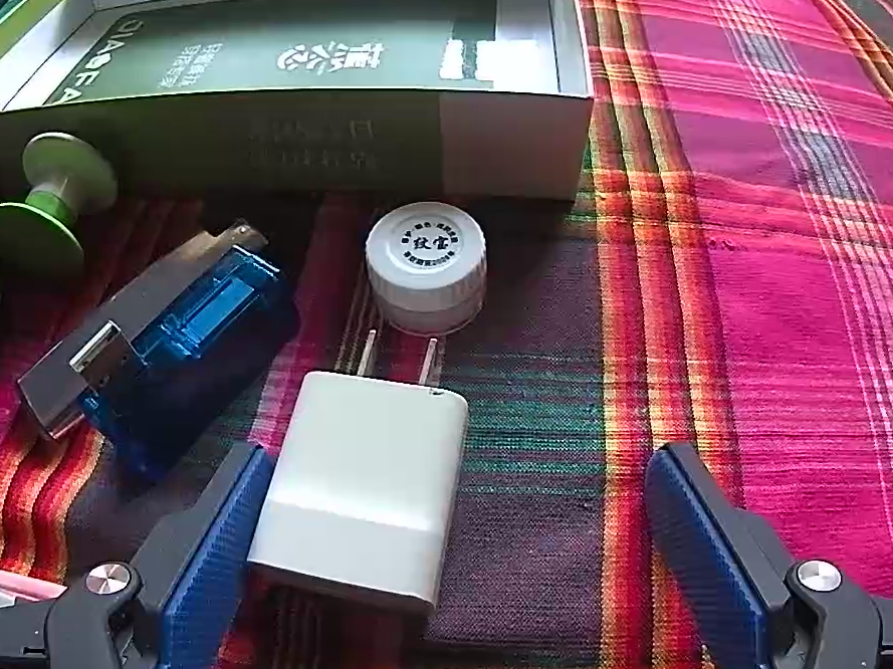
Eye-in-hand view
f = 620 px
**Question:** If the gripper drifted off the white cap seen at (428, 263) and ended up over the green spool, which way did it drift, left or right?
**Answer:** left

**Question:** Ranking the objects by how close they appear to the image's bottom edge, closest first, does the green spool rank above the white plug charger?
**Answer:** no

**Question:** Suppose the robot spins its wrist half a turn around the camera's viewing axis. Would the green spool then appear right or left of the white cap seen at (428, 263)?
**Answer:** right

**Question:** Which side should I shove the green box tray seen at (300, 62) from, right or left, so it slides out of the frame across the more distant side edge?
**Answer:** left

